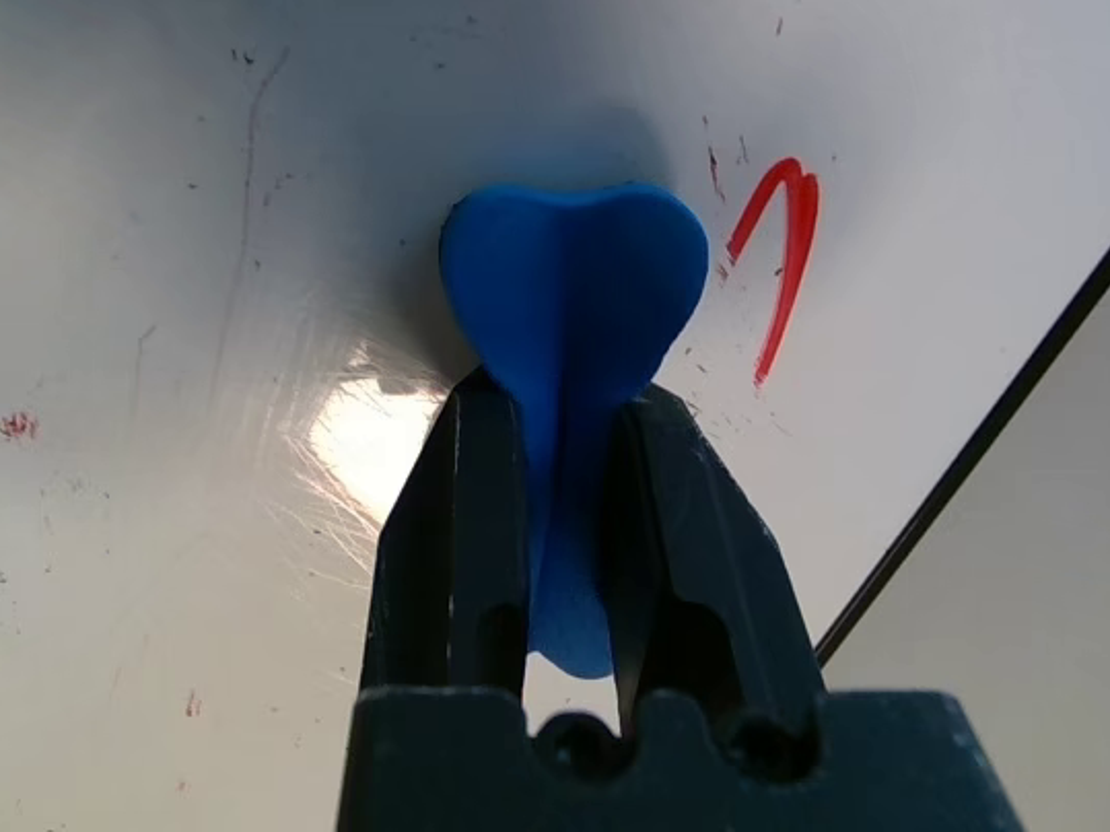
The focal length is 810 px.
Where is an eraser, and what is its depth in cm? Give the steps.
Location: (573, 309)
Endpoints: (574, 192), (574, 676)
Span in the image = 676 − 192 = 484 px
Physical span ≈ 6.9 cm
Distance from the camera = focal length × physical span ÷ span in the image = 810 × 6.9 ÷ 484 = 11.5 cm
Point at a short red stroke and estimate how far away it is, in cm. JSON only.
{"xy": [798, 252], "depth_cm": 12.6}
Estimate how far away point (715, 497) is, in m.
0.091
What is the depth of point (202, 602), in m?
0.142
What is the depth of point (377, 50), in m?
0.105
